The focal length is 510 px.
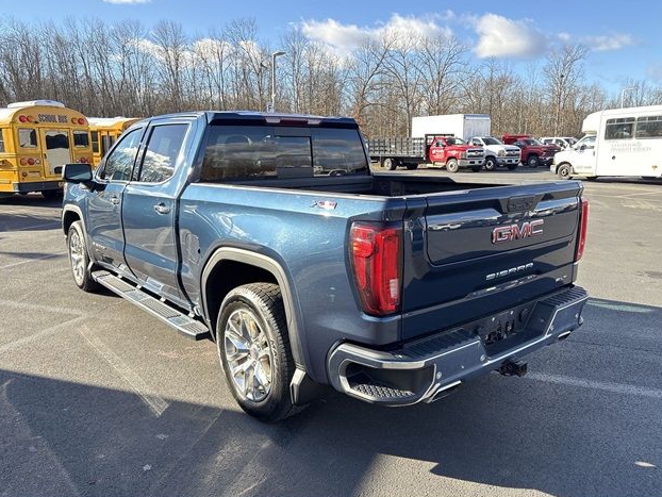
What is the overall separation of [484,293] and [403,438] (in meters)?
1.03

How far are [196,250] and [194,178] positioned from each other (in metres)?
0.57

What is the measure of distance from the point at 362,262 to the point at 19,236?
9.86m

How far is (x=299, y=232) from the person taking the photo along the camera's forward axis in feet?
9.13

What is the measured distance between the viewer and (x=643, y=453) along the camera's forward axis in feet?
9.66

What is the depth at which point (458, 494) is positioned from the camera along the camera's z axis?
2.63 meters

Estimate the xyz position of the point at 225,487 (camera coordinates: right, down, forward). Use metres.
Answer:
(-0.56, 1.26, 2.66)

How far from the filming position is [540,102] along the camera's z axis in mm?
64663

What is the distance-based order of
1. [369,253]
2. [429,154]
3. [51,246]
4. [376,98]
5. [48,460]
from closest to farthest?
[369,253] → [48,460] → [51,246] → [429,154] → [376,98]

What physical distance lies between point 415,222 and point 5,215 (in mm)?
13712

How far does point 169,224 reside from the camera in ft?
12.9

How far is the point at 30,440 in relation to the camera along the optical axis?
3092 mm

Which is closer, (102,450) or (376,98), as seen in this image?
(102,450)

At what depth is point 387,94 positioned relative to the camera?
174ft

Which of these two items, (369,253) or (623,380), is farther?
(623,380)

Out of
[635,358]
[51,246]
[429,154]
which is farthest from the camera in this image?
[429,154]

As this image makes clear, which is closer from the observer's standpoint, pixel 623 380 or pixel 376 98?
pixel 623 380

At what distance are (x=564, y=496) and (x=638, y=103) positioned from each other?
84030mm

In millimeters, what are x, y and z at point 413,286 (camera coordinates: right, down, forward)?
(414, 192, 2557)

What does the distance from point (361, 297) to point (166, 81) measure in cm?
5424

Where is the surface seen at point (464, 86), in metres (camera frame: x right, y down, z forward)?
(14.92, -18.08, 56.96)

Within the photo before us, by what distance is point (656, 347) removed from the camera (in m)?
4.46

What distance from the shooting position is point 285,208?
2.90 meters
